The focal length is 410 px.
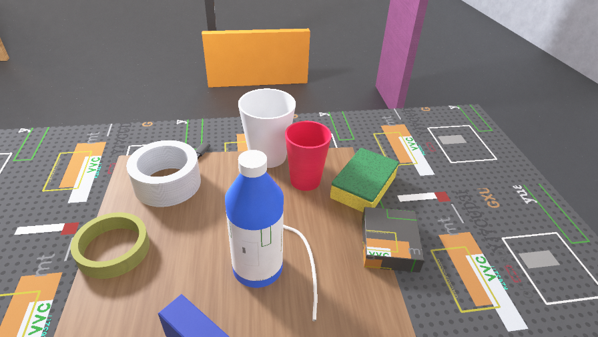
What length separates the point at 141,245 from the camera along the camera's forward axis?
541 millimetres

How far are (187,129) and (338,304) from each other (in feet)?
1.469

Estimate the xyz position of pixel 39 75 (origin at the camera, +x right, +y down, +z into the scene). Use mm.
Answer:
(-1540, -552, 2440)

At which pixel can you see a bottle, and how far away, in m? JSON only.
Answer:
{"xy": [255, 222], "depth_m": 0.445}

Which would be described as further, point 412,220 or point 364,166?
point 364,166

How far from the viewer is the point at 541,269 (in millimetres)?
563

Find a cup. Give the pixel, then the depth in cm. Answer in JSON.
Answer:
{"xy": [305, 157], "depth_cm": 60.9}

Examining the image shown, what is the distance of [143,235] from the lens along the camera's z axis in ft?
1.813

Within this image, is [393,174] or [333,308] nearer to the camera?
[333,308]

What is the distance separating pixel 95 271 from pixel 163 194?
14.1 cm

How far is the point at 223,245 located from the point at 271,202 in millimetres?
164

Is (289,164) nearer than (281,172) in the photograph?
Yes

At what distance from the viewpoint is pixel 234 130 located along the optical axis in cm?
78.6

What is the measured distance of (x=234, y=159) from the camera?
71.9cm

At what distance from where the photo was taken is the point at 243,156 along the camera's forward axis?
433mm

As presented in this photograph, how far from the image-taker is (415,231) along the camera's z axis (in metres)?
0.570

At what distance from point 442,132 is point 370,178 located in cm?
25.1

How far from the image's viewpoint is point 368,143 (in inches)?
30.26

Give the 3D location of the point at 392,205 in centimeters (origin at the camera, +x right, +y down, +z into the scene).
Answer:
(14.7, 5.8, 64.6)
